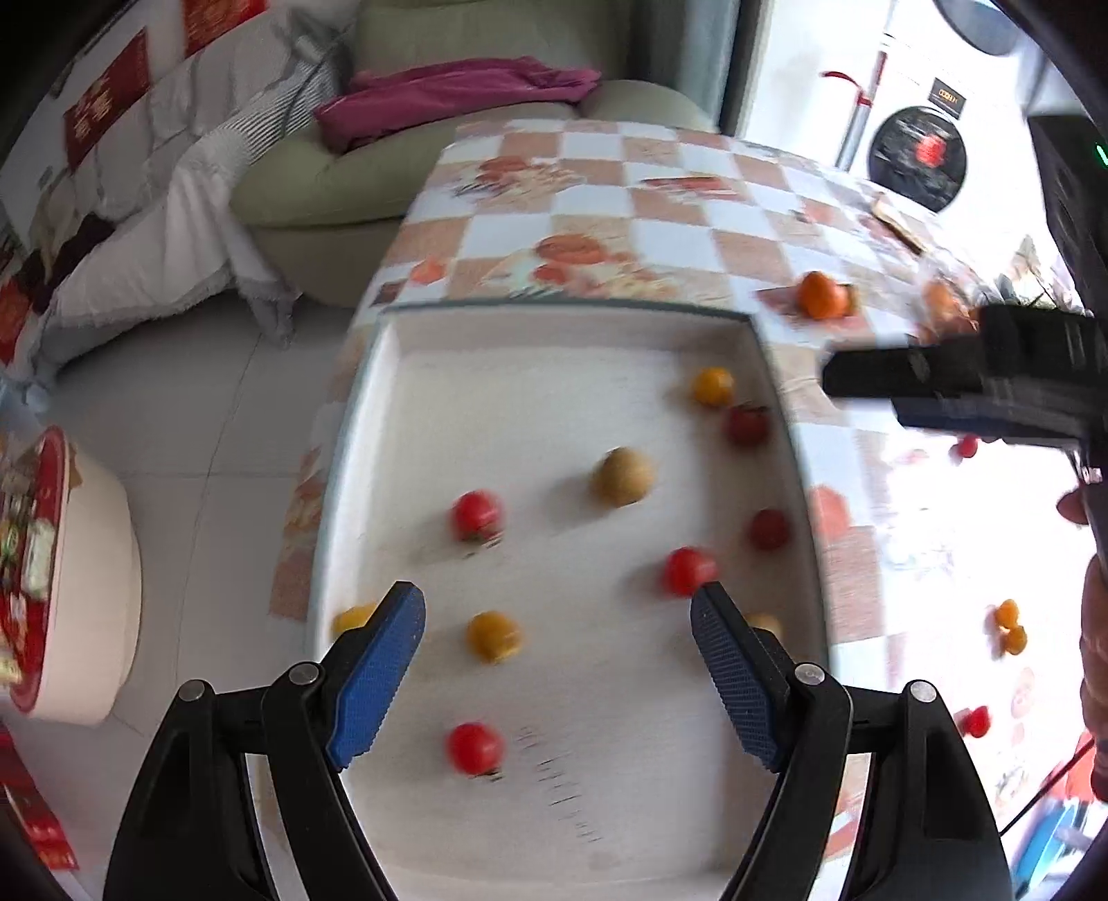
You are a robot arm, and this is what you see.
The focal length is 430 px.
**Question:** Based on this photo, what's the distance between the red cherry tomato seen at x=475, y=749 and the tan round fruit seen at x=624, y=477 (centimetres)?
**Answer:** 12.7 cm or so.

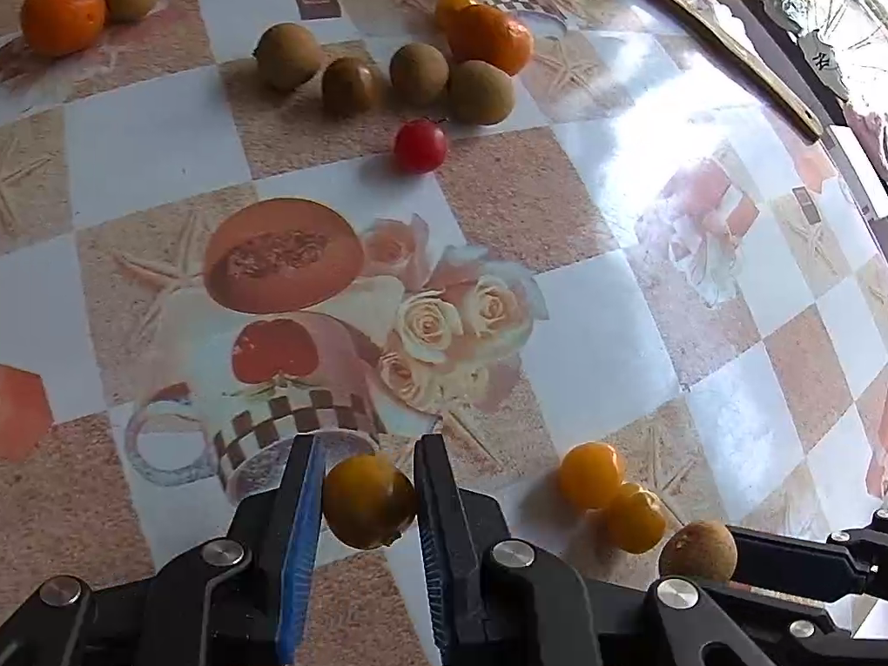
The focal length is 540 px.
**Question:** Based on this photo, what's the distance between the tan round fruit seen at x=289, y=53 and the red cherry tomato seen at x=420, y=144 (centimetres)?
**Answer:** 6.1 cm or so.

